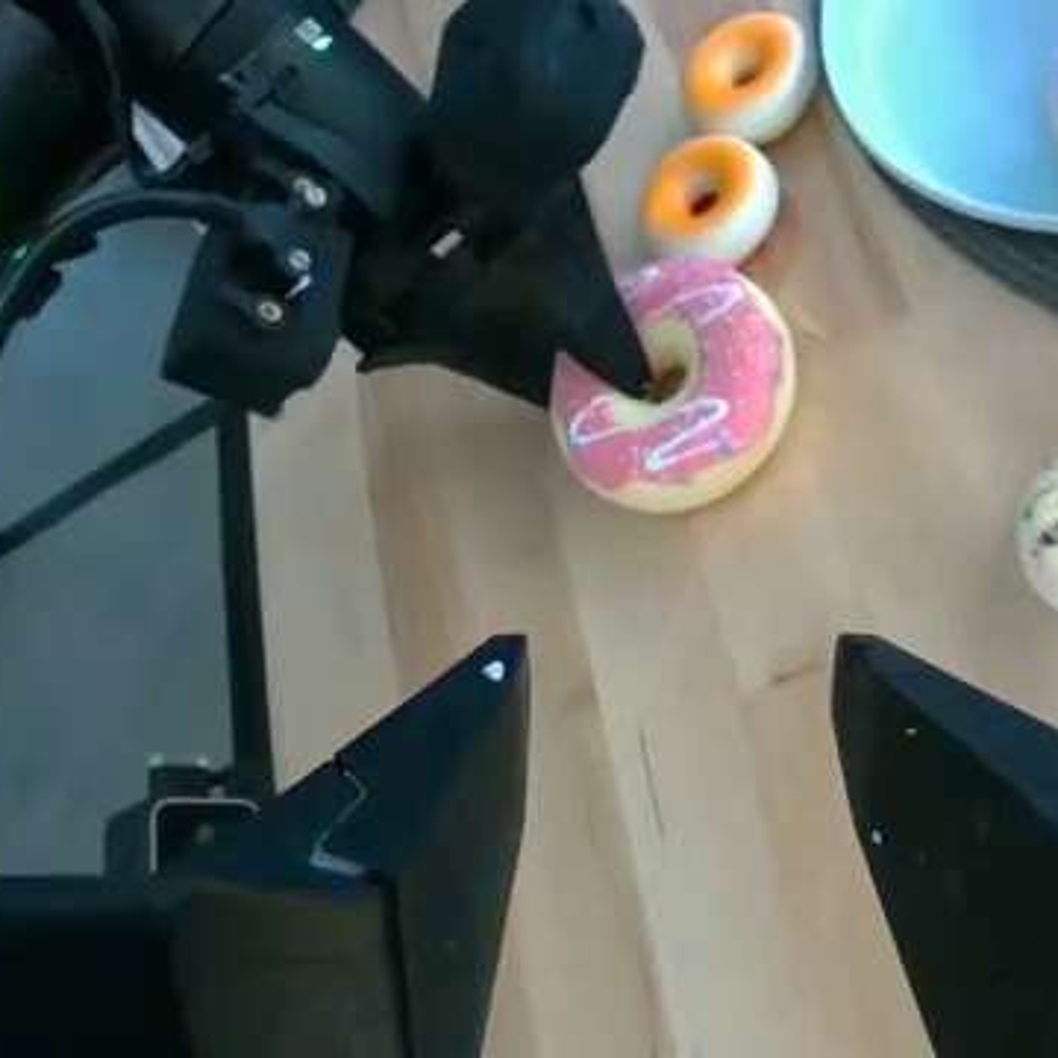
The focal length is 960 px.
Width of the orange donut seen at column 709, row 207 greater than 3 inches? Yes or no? no
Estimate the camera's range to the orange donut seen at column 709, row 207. That's 12.6 inches.
